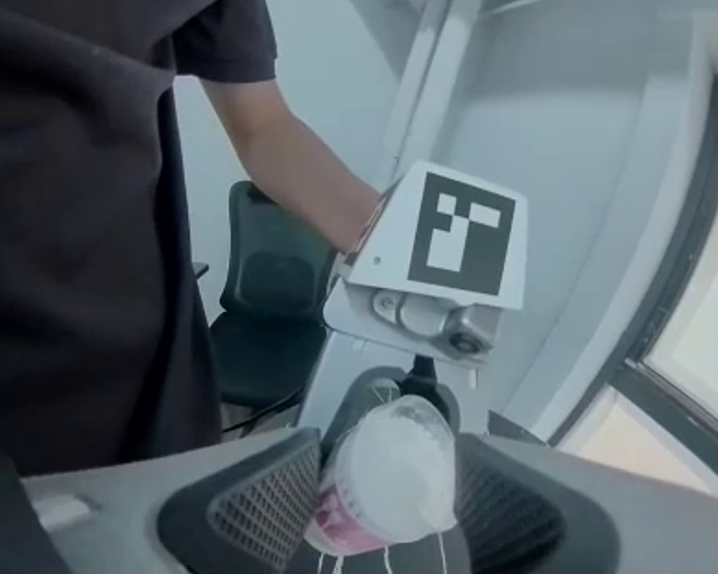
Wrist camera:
The range from the camera to point [299, 244] is 1.164m.
Looking at point [469, 172] and point [569, 246], what sits nearer the lens is point [569, 246].
The camera is separated from point [251, 285] by 1.105m.
A straight line from point [325, 377] to point [608, 203] would be 0.673m long.
The distance from point [469, 172] to point [299, 244] is 0.722m.
The distance between the lens and point [622, 109] is 0.401m.
